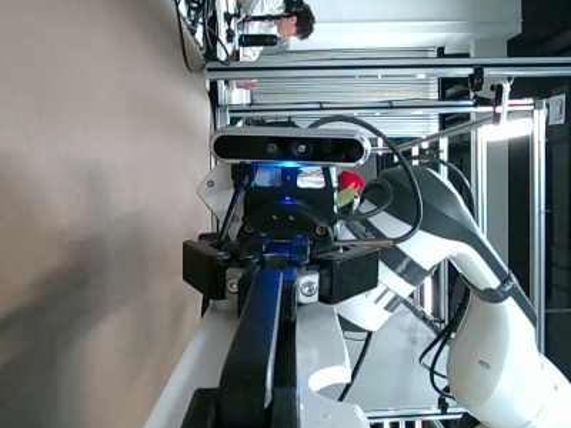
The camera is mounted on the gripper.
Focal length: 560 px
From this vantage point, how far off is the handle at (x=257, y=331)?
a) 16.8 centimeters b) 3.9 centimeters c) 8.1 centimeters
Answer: a
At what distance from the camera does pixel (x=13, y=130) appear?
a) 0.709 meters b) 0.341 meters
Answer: b
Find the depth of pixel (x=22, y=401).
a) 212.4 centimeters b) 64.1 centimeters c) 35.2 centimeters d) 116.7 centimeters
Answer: c
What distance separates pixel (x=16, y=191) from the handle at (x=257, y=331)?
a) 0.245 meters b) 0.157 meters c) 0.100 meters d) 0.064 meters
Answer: a
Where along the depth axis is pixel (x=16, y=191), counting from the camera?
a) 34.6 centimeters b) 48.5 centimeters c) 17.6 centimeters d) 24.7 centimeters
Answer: a
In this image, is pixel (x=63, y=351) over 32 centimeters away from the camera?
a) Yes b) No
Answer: a
